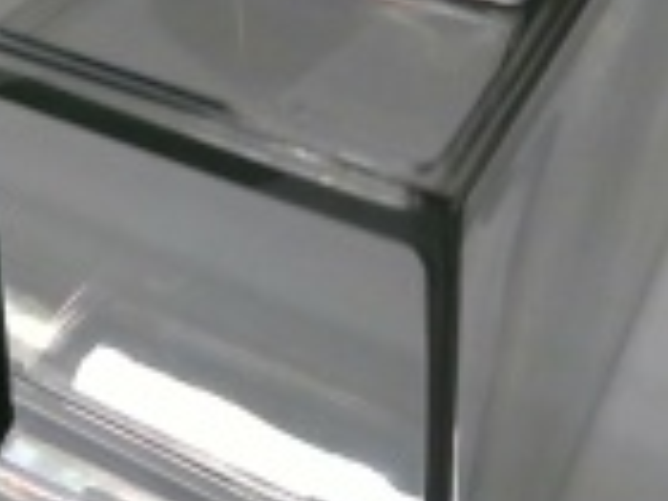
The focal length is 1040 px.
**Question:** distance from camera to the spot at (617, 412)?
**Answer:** 17.0 cm

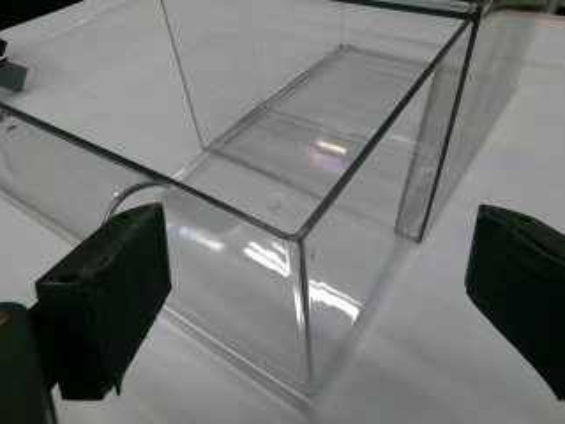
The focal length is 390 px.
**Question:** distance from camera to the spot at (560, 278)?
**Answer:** 6.9 cm

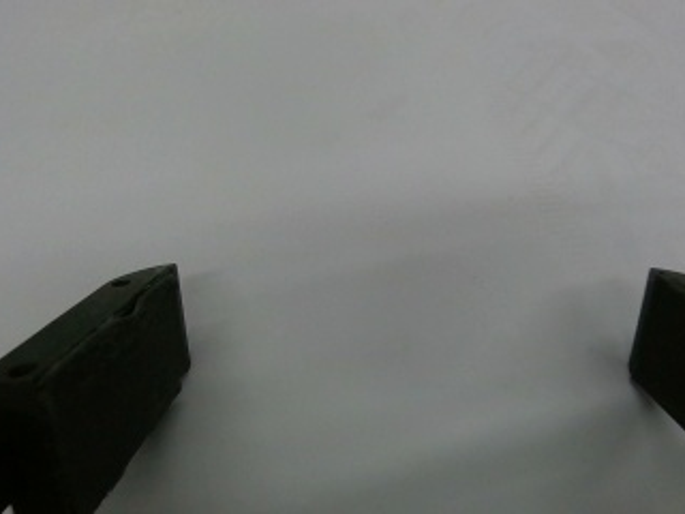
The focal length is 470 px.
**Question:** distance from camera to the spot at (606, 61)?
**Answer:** 14.3 cm

